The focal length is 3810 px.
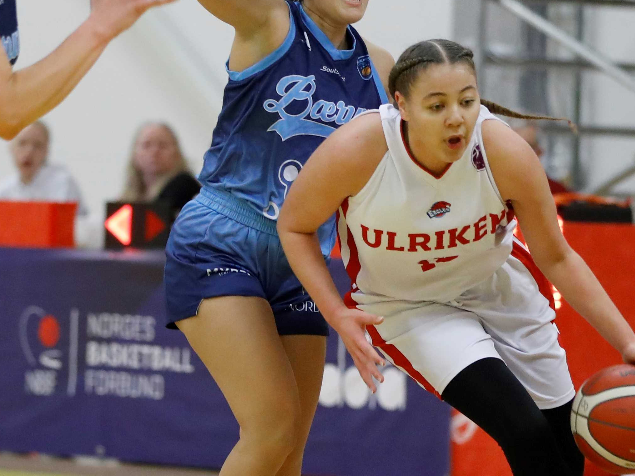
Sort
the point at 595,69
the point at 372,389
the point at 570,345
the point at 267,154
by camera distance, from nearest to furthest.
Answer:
the point at 372,389 → the point at 267,154 → the point at 570,345 → the point at 595,69

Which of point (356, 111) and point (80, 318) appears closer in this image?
point (356, 111)

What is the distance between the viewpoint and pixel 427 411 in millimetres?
19875

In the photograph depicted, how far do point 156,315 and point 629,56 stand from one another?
9.04 metres

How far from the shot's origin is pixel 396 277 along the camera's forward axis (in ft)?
32.0

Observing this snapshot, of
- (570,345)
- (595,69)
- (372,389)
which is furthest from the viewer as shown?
(595,69)

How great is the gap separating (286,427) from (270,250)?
0.59 m

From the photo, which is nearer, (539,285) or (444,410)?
(539,285)

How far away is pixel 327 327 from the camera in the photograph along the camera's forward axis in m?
12.2

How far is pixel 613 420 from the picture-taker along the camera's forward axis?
31.1 ft

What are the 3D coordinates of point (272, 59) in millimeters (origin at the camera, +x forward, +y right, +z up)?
(10026, -118, 471)

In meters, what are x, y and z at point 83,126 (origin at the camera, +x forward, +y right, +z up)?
(32.35, -1.99, 0.94)

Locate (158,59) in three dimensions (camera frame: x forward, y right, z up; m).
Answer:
(31.59, -1.32, 1.48)

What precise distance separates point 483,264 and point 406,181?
0.46m

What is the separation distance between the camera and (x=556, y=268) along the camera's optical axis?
9964mm

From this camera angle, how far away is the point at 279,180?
1009 centimetres

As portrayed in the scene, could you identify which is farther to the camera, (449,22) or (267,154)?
(449,22)

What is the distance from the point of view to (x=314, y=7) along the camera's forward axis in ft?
33.6

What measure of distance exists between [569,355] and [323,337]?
27.9 feet

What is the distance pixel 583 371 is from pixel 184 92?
12.6 meters

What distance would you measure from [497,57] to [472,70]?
1806 centimetres

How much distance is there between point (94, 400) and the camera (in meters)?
21.6

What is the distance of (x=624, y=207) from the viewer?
65.3ft
